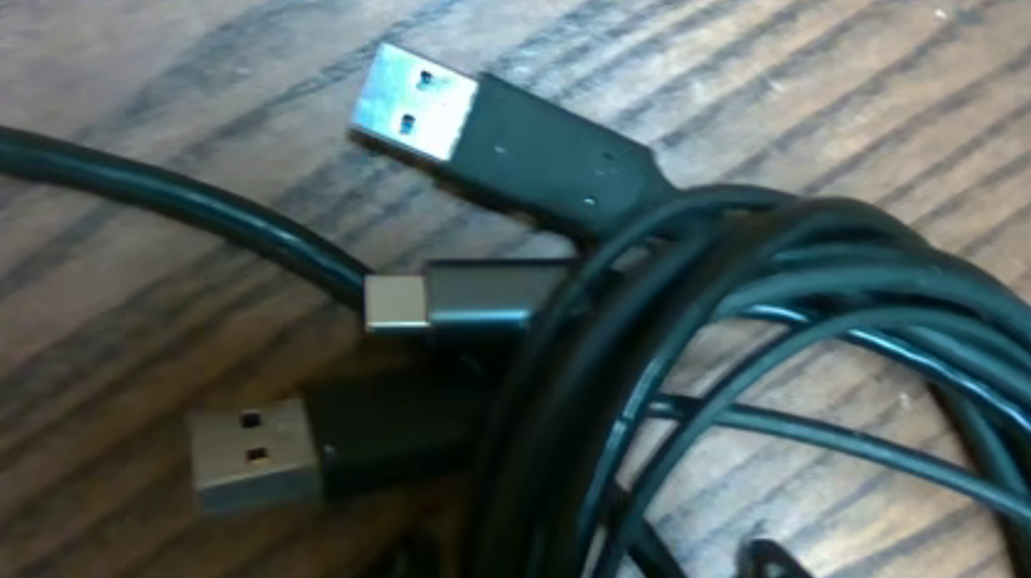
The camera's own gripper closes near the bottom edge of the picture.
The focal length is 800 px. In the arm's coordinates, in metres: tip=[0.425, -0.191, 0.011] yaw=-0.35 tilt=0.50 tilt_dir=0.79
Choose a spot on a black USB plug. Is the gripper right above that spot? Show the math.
Black USB plug: at (545, 166)
Spot straight below the gripper: (592, 575)
Gap right in the image ≈ -0.005 m
Gap up in the image ≈ 0.050 m
Image right, in the arm's axes = (cos(yaw), sin(yaw)) = (cos(-0.35), sin(-0.35)) = (0.939, -0.343)
Image up, in the arm's axes = (-sin(yaw), cos(yaw)) = (0.343, 0.939)
Move = gap right * image right + gap up * image up = -0.005 * (0.939, -0.343) + 0.050 * (0.343, 0.939) = (0.012, 0.049) m
Goal = tip + move = (0.425, -0.191) + (0.012, 0.049) = (0.437, -0.142) m
Distance to move = sqrt(0.012^2 + 0.049^2) = 0.050 m
Lined up (within 0.02 m)? 0.050 >= 0.02, so no
